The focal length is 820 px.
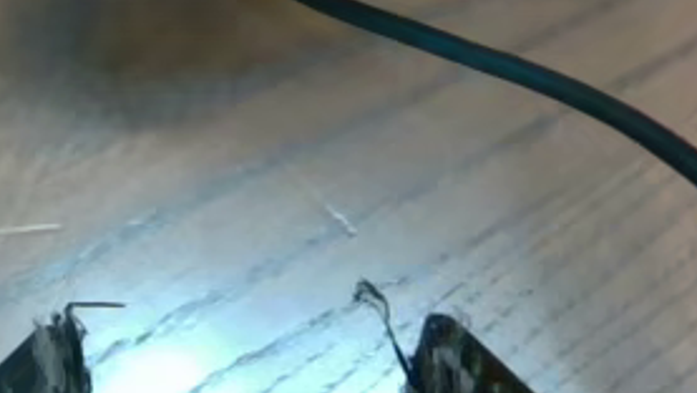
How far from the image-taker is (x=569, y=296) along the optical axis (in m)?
0.187

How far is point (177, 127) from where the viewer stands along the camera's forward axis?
16.6 centimetres

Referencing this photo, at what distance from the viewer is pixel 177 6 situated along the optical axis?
16.1 cm

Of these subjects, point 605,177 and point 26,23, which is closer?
point 26,23

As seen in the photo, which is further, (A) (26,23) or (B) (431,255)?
(B) (431,255)

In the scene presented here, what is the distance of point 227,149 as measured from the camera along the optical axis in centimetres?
16.8

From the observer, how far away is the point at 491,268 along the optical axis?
0.183 metres

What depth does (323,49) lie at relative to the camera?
0.167 m

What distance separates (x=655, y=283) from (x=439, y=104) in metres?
0.062

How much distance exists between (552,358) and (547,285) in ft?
0.054

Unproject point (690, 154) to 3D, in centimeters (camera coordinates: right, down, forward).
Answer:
(7.1, -0.9, 18.4)

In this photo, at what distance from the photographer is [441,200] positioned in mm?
178

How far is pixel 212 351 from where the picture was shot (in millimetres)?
177

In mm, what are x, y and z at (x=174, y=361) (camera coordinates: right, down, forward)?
(-38, 35, 176)

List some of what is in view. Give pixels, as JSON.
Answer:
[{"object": "black cable", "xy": [441, 39]}]
